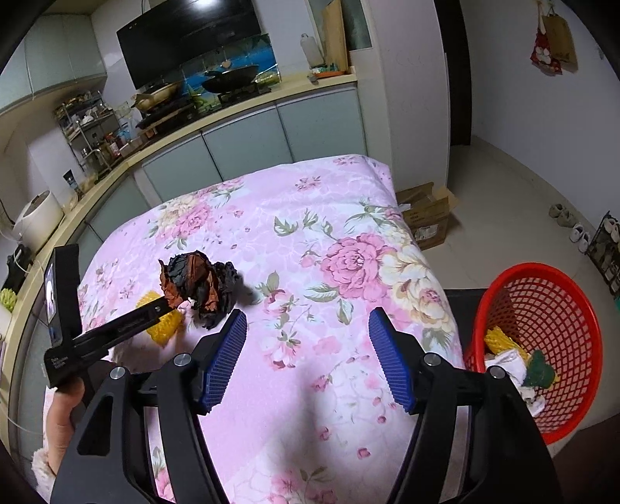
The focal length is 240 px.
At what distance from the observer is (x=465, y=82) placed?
131.3cm

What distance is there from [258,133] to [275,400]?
1.063 metres

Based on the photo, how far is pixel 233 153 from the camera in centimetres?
100.8

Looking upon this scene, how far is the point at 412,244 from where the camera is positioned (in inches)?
9.51

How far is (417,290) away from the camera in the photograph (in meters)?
0.198

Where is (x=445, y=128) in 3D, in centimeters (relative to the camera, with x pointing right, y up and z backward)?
(59.7, 54.8, -80.2)

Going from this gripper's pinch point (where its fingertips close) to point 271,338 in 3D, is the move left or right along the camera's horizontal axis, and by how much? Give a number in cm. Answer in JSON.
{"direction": "left", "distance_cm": 3.3}

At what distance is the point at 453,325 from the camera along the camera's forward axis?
0.570 ft

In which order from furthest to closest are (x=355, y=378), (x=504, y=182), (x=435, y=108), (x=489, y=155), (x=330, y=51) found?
(x=489, y=155) > (x=504, y=182) > (x=330, y=51) > (x=435, y=108) > (x=355, y=378)

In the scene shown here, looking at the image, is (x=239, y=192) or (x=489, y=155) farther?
(x=489, y=155)

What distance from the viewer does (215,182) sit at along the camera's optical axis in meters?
1.090

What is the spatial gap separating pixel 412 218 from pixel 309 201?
74.2 cm

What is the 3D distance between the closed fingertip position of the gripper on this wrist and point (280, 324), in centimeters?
9.2

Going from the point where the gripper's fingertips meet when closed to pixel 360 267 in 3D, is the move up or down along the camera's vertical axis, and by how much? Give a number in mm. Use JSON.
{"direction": "up", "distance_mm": 24}

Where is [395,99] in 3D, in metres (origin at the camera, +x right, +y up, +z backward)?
(0.328, 0.578, -0.709)

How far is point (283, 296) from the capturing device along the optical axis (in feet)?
0.762

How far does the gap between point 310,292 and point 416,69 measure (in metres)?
0.920

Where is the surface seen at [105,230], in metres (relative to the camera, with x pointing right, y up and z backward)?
(-0.811, 0.095, -0.700)

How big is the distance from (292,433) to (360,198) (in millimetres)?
282

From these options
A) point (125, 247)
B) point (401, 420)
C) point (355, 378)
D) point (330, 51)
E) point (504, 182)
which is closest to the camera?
point (401, 420)

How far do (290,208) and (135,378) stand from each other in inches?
11.23

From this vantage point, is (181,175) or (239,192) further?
(181,175)

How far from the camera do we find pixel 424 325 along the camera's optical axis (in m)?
0.172

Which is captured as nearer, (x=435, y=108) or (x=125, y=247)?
(x=125, y=247)

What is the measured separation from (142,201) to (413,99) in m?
1.343

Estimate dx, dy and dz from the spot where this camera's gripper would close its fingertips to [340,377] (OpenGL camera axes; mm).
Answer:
(24, -58, -35)

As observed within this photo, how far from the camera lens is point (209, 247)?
32.0 centimetres
